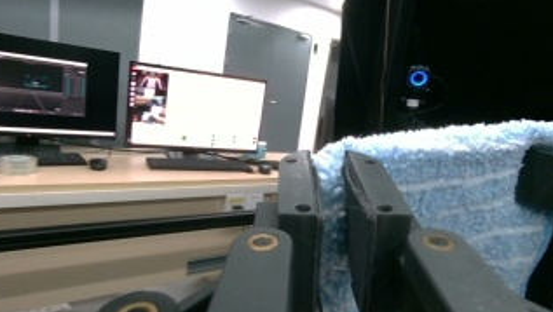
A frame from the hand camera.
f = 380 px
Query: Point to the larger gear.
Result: I'd need a view that shows the larger gear, and this one doesn't.
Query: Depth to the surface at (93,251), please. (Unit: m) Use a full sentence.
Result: The depth of the surface at (93,251) is 1.28 m.
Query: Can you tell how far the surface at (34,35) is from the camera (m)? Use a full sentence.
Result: Relative to the camera, the surface at (34,35) sits at a depth of 1.57 m.
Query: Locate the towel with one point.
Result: (459,189)
